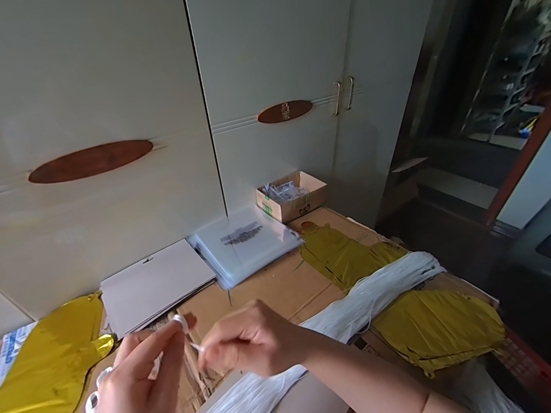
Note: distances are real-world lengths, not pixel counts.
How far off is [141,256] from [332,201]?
1014 mm

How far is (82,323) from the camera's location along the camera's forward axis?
0.477m

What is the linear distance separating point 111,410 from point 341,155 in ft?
4.111

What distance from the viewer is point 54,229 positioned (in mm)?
510

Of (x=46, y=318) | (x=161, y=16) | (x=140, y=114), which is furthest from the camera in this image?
(x=140, y=114)

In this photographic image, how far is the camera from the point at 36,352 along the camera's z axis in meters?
0.436

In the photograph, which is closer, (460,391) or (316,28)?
(460,391)

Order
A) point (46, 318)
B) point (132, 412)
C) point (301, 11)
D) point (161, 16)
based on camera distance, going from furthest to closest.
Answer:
point (301, 11)
point (161, 16)
point (46, 318)
point (132, 412)

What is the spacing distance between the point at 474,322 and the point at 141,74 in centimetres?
92.3

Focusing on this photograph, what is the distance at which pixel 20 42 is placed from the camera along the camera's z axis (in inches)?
19.54

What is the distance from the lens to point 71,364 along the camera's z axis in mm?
413

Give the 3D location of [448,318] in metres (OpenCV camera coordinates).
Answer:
(0.340, 0.221, 0.476)

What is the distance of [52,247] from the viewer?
49.9 cm

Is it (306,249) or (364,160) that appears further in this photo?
(364,160)

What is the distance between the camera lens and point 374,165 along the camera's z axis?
129.7 centimetres

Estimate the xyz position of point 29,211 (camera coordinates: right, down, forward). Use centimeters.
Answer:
(-49.5, 0.9, 48.7)

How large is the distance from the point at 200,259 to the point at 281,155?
1.455 feet

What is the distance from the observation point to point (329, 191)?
1337 millimetres

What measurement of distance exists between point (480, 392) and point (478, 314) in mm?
232

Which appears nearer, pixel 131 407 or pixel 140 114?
pixel 131 407

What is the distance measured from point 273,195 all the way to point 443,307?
1.617 ft

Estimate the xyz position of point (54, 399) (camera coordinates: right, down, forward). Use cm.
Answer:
(-33.8, 29.5, 37.0)

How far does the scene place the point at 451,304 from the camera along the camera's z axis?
50.1 centimetres
